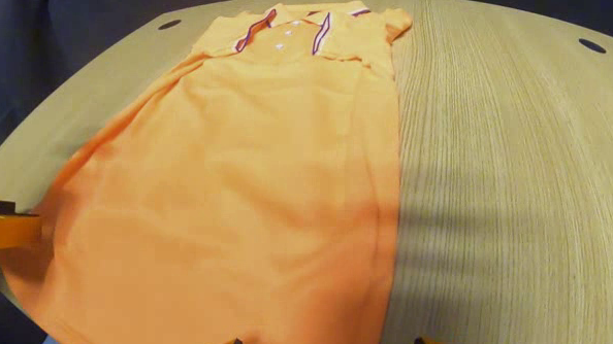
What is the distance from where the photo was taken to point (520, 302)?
143 millimetres

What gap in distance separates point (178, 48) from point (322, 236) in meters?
0.452

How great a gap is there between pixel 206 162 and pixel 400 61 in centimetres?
24.0

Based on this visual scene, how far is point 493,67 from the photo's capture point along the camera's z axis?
0.320 meters

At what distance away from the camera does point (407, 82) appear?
0.307 metres

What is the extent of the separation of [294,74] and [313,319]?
267mm

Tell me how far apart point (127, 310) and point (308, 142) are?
187 mm

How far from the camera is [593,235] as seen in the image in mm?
160

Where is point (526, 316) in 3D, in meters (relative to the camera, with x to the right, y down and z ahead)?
(0.121, 0.086, 0.136)

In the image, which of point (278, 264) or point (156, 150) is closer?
point (278, 264)

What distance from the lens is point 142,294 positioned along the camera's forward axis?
0.179 metres

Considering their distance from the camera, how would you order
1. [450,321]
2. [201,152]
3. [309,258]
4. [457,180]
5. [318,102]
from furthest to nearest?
[318,102], [201,152], [457,180], [309,258], [450,321]

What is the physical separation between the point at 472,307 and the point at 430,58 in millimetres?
306

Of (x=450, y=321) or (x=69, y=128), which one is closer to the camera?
(x=450, y=321)

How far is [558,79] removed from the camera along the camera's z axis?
0.295 metres

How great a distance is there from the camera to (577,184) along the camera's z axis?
0.191 m

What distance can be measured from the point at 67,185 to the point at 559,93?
520mm

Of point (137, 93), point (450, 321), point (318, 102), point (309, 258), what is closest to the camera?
point (450, 321)

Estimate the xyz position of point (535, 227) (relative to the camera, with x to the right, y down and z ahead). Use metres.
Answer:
(0.147, 0.036, 0.174)

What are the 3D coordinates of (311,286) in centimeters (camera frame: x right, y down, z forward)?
(0.2, 7.0, 16.9)

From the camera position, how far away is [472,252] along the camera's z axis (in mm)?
171

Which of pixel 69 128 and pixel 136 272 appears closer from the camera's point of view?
pixel 136 272

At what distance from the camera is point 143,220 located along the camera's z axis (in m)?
0.221
